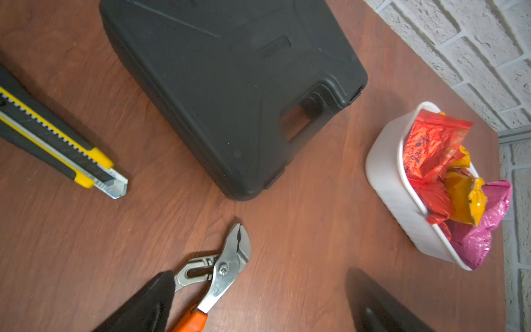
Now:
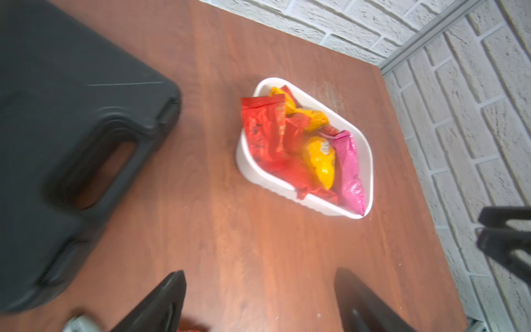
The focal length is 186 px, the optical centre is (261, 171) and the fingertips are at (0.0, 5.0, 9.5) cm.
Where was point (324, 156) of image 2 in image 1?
[481, 195]
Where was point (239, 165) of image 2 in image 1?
[368, 166]
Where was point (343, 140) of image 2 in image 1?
[498, 188]
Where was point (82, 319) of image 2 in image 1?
[241, 228]
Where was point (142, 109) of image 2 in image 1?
[344, 85]
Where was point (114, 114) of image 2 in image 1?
[327, 80]
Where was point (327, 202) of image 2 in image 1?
[446, 238]
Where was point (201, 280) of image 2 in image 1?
[313, 248]
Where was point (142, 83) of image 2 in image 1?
[349, 64]
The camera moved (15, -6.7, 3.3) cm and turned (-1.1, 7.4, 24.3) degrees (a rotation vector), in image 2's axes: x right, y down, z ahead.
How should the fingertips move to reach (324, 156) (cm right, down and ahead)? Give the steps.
In image 1: (481, 195)
Lens distortion: small
Corrected for the turn = (481, 195) rotated by (1.1, -7.4, -24.3) degrees = (423, 112)
Disparity in x = 423 − 324 = 99 px
Pixels from centre = 423 − 261 = 162 px
Depth = (focal length × move right − pixels from centre × move ahead) / disparity = (186 × 15 − 162 × 3.3) / 99 = (2790 − 534.6) / 99 = 2255.4 / 99 = 22.8 cm
Right of the camera ≈ 7.7 cm
Down from the camera ≈ -1.6 cm
Offset = (right, down, depth) − fingertips = (7.7, -1.6, 22.8) − (0.0, 5.0, 9.5) = (7.7, -6.6, 13.3) cm
Between the fingers? no
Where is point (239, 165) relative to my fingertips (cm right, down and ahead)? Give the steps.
In image 1: (368, 166)
Lens distortion: small
Corrected for the turn = (368, 166) rotated by (1.1, -7.4, -24.3) degrees = (328, 127)
Disparity in x = 328 − 239 = 89 px
Pixels from centre = 328 − 261 = 67 px
Depth = (focal length × move right − pixels from centre × move ahead) / disparity = (186 × 15 − 67 × 3.3) / 89 = (2790 − 221.1) / 89 = 2568.9 / 89 = 28.9 cm
Right of the camera = (x − centre x) × depth / focal length = (239 − 261) × 28.9 / 186 = -3.4 cm
Down from the camera = (y − centre y) × depth / focal length = (165 − 171) × 28.9 / 186 = -0.9 cm
Offset = (right, down, depth) − fingertips = (-3.4, -0.9, 28.9) − (0.0, 5.0, 9.5) = (-3.4, -5.9, 19.4) cm
Between the fingers? no
